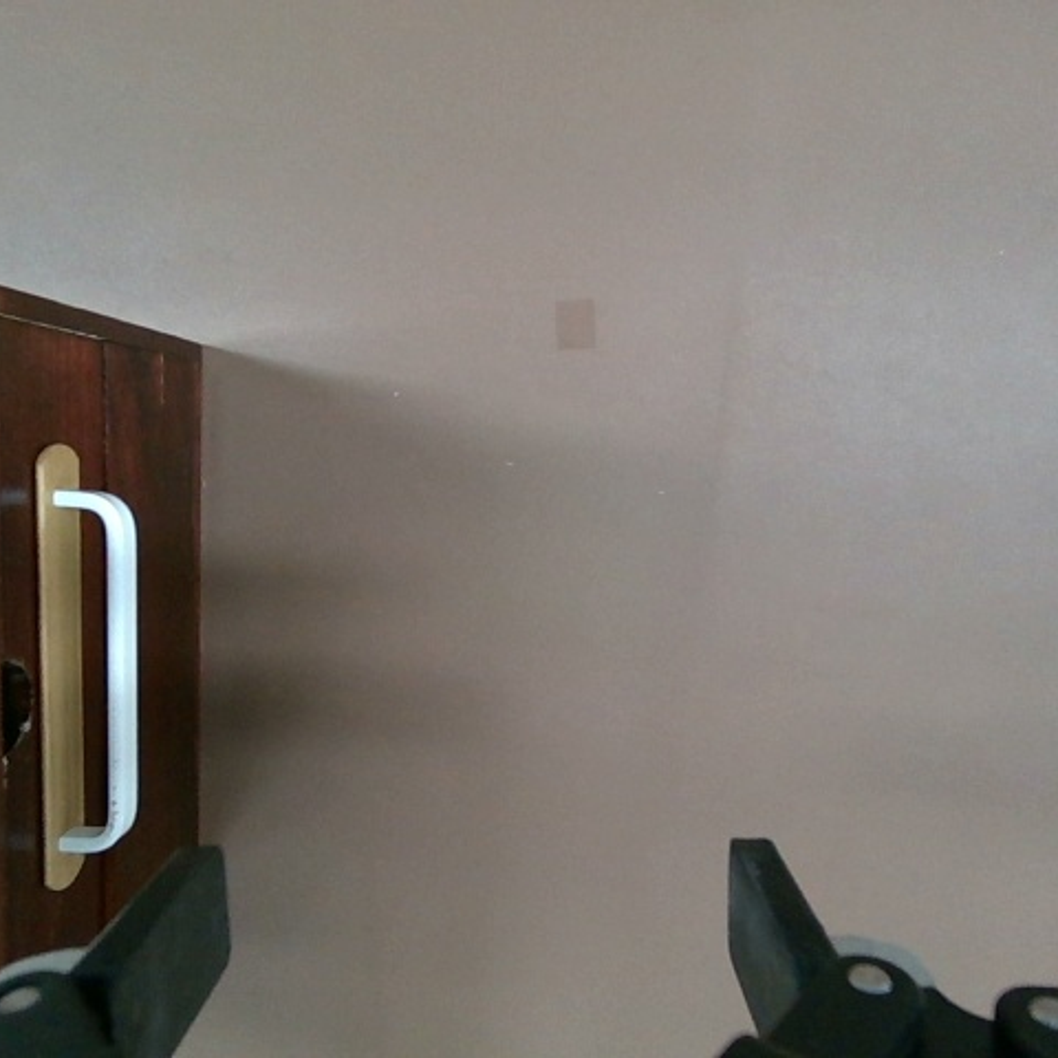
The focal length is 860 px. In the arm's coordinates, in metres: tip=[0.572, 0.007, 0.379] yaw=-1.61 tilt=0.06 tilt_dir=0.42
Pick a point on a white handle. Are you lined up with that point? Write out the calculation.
White handle: pixel (120, 527)
Spot straight below the gripper: (528, 556)
Offset right in the image ~ -0.180 m
Offset up in the image ~ 0.034 m
Image right, in the arm's axes = (cos(yaw), sin(yaw)) = (cos(-1.61), sin(-1.61)) = (-0.039, -0.999)
Image up, in the arm's axes = (-sin(yaw), cos(yaw)) = (0.999, -0.039)
Move = offset right * image right + offset up * image up = -0.180 * (-0.039, -0.999) + 0.034 * (0.999, -0.039) = (0.041, 0.178) m
Target = tip + move = (0.572, 0.007) + (0.041, 0.178) = (0.613, 0.185) m
Length of the move = sqrt(0.041**2 + 0.178**2) = 0.183 m
Lined up (within 0.02 m)? 0.183 >= 0.02, so no
